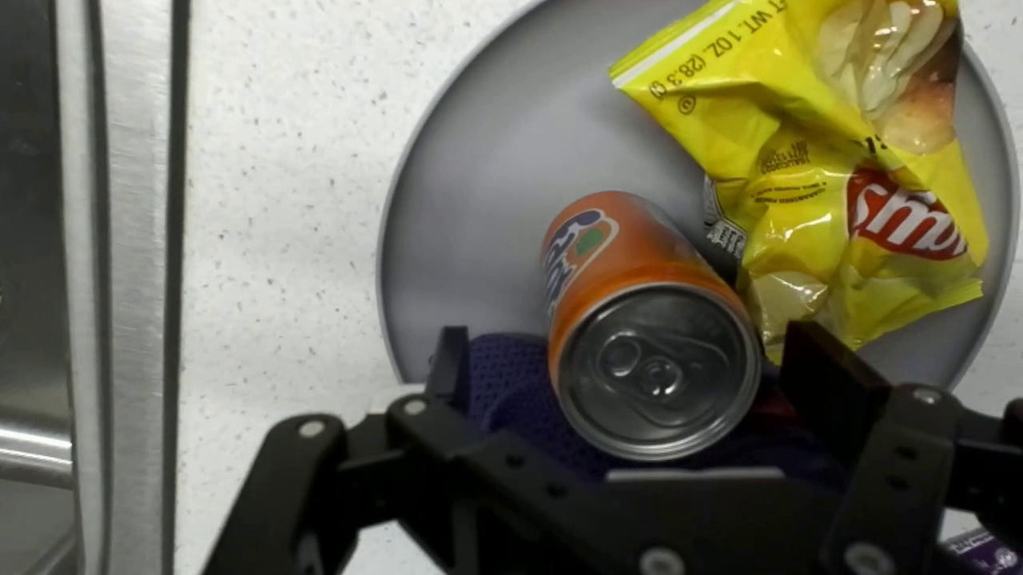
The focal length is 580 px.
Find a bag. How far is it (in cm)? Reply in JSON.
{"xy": [823, 180], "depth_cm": 21.0}
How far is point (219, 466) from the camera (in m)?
0.293
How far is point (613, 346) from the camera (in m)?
0.154
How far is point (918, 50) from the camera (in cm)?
20.3
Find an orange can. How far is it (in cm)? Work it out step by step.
Location: (648, 323)
Endpoints: (550, 329), (751, 321)
Size in the image = √((751 − 550)² + (329 − 321)²) = 201 px
Real size ≈ 5.2 cm
Distance = focal length × real size ÷ size in the image = 580 × 5.2 ÷ 201 = 15.0 cm
